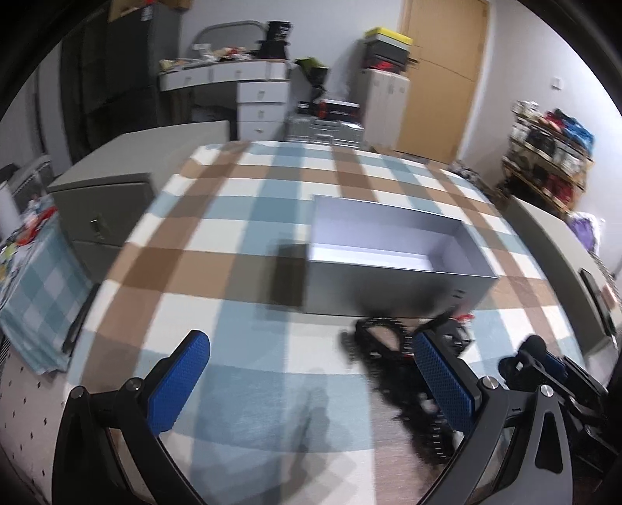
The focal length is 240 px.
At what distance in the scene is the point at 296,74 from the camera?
57.65 inches

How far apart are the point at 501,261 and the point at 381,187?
253 millimetres

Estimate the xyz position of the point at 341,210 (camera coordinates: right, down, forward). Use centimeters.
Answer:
(3.1, -5.7, 24.0)

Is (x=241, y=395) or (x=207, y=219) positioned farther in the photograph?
(x=207, y=219)

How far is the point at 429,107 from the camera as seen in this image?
167.5 cm

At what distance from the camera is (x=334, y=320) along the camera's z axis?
206mm

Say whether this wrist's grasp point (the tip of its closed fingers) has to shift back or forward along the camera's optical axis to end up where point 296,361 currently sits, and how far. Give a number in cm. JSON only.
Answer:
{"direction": "forward", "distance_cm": 4.5}

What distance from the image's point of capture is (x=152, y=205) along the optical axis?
0.294 metres

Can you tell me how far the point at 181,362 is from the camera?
0.078 meters

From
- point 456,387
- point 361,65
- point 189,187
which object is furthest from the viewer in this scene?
point 361,65

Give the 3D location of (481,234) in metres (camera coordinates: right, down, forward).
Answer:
(0.305, -0.056, 0.348)

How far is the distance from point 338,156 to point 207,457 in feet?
1.840

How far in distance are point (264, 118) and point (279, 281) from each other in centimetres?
162.0

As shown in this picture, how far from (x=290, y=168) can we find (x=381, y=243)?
25.5 cm

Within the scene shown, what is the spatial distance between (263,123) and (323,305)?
167.0 cm

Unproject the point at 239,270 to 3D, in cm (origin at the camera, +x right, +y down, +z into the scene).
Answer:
(-7.3, 0.5, 23.5)

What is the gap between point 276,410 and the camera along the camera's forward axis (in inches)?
5.77

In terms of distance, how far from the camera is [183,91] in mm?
1410

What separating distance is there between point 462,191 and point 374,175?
23.9 cm

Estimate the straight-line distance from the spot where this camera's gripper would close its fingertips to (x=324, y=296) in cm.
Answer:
5.9

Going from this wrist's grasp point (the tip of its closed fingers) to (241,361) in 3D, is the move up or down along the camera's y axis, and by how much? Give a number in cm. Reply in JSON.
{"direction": "down", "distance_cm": 4.0}

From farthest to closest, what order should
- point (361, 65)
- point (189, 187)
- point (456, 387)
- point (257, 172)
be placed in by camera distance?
point (361, 65), point (257, 172), point (189, 187), point (456, 387)

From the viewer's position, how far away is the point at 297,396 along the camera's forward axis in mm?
156

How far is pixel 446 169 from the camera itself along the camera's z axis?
1917 mm

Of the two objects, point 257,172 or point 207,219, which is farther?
point 257,172

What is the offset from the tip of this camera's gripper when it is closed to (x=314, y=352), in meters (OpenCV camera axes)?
(0.003, 0.035, 0.053)

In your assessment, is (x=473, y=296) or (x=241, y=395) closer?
(x=241, y=395)
